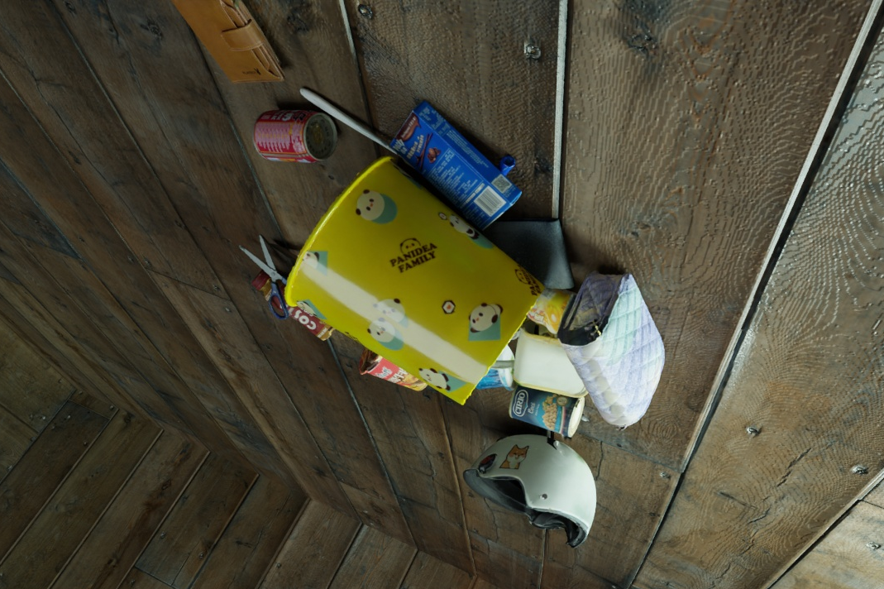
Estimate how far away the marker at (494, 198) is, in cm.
94.2
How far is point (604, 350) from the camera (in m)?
0.954
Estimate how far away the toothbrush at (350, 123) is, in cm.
95.4
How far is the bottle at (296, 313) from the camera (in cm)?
143.9
